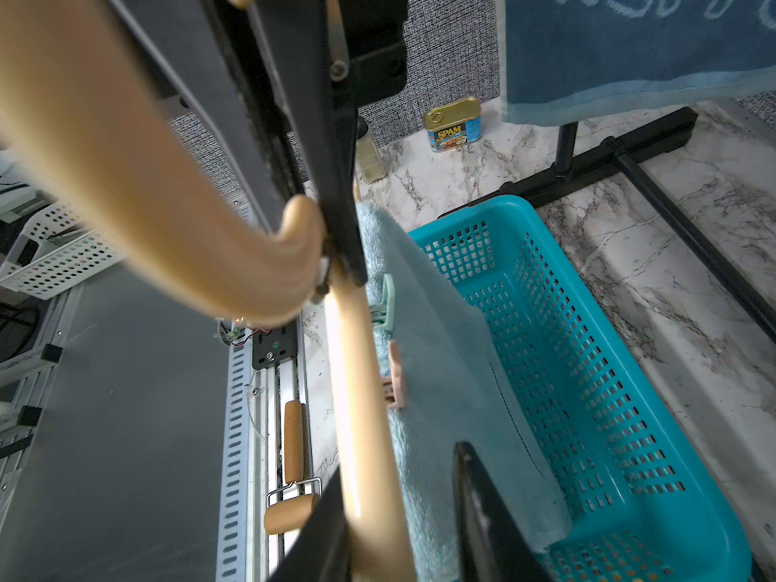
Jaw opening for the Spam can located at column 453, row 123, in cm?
9.2 centimetres
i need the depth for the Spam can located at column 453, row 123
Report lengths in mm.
574 millimetres
